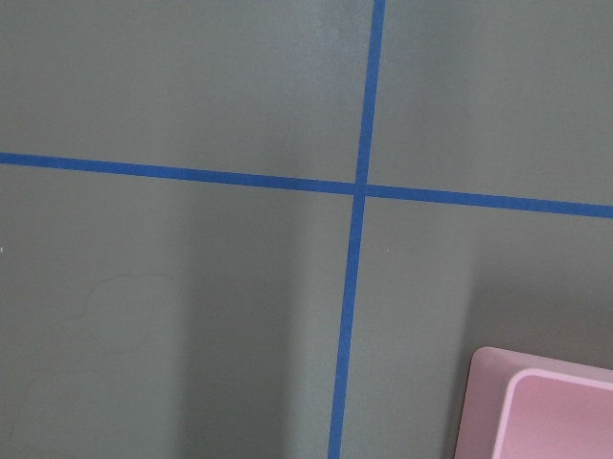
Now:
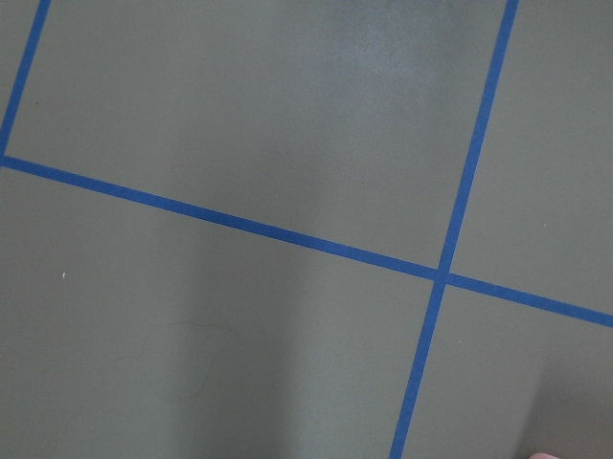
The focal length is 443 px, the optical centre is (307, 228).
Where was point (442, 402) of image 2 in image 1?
[379, 311]
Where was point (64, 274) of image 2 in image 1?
[2, 249]
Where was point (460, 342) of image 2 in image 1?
[388, 251]
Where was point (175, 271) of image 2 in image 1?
[106, 227]
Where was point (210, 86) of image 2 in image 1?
[112, 47]
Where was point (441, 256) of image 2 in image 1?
[356, 170]
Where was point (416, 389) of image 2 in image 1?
[352, 303]
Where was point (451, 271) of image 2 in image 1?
[368, 182]
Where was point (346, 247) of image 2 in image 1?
[263, 177]
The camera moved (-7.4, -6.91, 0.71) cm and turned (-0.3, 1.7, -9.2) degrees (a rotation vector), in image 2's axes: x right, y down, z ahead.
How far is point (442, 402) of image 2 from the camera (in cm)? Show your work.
Same point in image 1: (379, 311)
Lens distortion: small
With the camera's turn undone = (379, 311) rotated by (0.3, -1.7, 9.2) degrees = (352, 318)
Parallax in x = 352 − 442 = -90 px
Pixels from centre = 352 − 307 = 45 px
Depth = (focal length × move right − pixels from centre × move ahead) ÷ parallax = (443 × (-7.4) − 45 × 0.71) ÷ (-90) = (-3278.2 − 31.95) ÷ (-90) = -3310.15 ÷ (-90) = 36.8 cm
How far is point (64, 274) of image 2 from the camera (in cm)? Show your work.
Same point in image 1: (2, 249)
Lens distortion: small
With the camera's turn undone = (2, 249) rotated by (0.3, -1.7, 9.2) degrees = (-17, 196)
Parallax in x = -17 − 64 = -81 px
Pixels from centre = -17 − 307 = -324 px
Depth = (focal length × move right − pixels from centre × move ahead) ÷ parallax = (443 × (-7.4) − (-324) × 0.71) ÷ (-81) = (-3278.2 − (-230.04)) ÷ (-81) = -3048.16 ÷ (-81) = 37.6 cm
